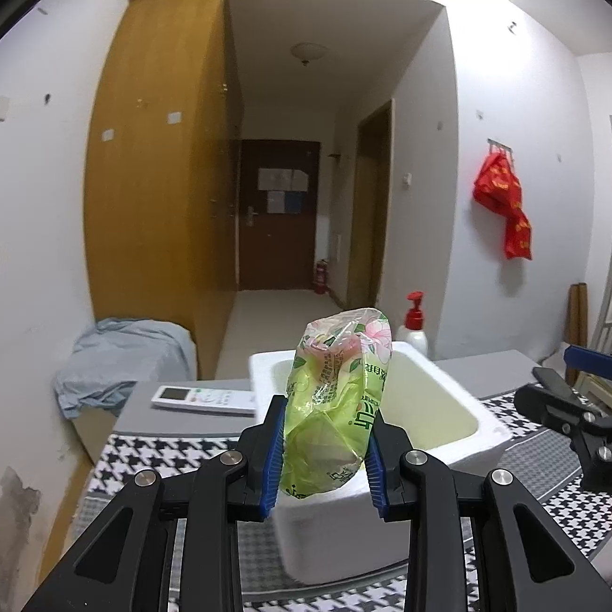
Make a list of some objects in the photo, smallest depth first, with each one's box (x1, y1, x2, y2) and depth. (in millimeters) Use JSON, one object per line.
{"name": "white plastic bin", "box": [250, 342, 511, 584], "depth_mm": 146}
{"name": "white pump bottle", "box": [395, 291, 428, 357], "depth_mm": 395}
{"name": "white remote control", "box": [152, 385, 255, 416], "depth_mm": 431}
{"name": "light blue cloth", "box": [54, 318, 197, 419], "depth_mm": 898}
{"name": "wooden wardrobe", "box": [84, 0, 242, 379], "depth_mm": 1010}
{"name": "red plastic bag", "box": [473, 151, 532, 260], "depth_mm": 1123}
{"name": "brown door", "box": [346, 102, 392, 308], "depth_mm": 2655}
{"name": "brown door", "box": [239, 140, 320, 290], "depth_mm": 3399}
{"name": "red fire extinguisher", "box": [314, 259, 328, 294], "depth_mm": 3828}

